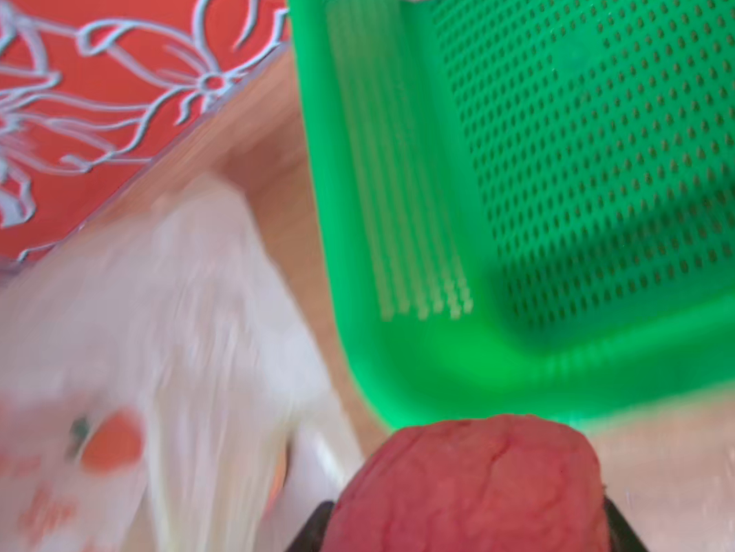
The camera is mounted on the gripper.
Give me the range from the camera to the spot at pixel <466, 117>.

0.303 meters.

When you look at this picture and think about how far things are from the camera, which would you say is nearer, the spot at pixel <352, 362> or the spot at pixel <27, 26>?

The spot at pixel <352, 362>.

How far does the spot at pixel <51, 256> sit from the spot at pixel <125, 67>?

0.366 meters.

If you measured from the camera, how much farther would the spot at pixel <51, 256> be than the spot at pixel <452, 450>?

0.697 meters.

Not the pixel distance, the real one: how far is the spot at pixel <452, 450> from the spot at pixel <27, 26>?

0.549 meters.

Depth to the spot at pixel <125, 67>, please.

0.521 meters.

